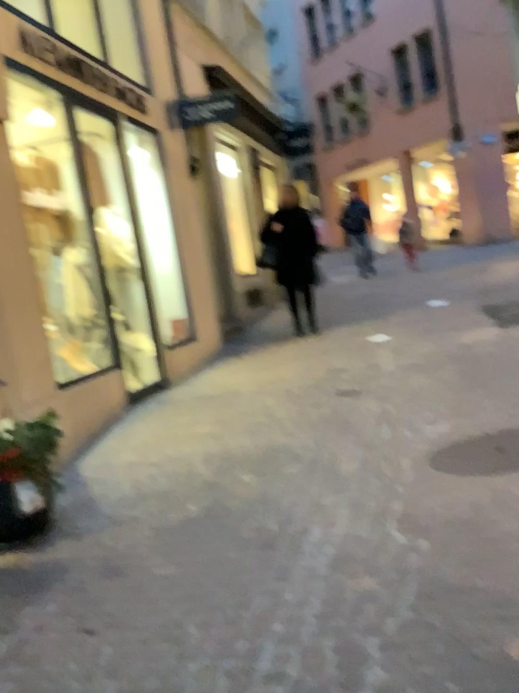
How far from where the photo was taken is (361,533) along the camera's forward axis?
350cm

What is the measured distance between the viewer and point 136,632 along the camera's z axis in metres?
2.94

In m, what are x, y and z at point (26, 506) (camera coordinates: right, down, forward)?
(-1.11, 0.76, 4.02)

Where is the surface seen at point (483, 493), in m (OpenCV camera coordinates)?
(0.96, 0.63, 3.64)

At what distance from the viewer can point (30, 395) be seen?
4.88 metres

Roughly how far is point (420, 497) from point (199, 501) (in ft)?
3.74

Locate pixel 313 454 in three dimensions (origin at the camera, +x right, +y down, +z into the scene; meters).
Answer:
(0.31, 0.61, 4.79)

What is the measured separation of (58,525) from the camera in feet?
13.8

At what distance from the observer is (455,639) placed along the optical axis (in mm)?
2498

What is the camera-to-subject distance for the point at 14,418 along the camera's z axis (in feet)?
14.3

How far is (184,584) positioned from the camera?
3288 mm

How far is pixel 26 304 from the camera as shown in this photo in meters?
4.98

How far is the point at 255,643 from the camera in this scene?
108 inches
